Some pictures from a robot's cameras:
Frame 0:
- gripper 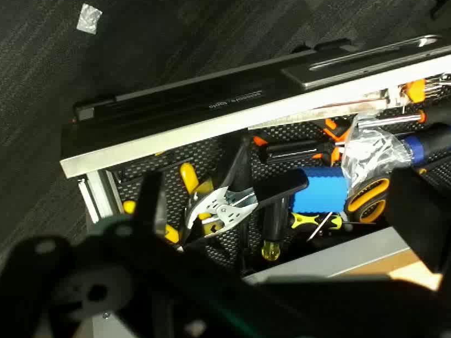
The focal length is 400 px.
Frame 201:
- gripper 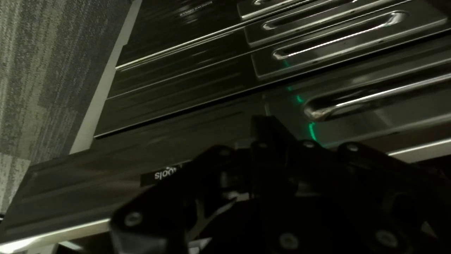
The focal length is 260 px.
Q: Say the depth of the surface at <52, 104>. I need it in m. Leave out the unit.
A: 1.43
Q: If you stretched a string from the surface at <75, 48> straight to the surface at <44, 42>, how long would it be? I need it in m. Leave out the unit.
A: 0.13
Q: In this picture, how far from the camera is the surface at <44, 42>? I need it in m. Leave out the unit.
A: 1.16
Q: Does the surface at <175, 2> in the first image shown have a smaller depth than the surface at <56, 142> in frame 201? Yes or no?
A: Yes
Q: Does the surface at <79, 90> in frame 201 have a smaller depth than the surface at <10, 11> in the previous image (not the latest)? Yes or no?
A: No
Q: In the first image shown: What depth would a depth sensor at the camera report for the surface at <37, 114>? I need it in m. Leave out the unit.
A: 1.32
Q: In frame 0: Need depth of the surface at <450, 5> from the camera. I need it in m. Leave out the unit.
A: 1.51
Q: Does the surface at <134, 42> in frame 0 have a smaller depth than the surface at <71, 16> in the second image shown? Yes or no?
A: No
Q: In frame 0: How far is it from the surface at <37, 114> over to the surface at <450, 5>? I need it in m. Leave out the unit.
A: 1.52
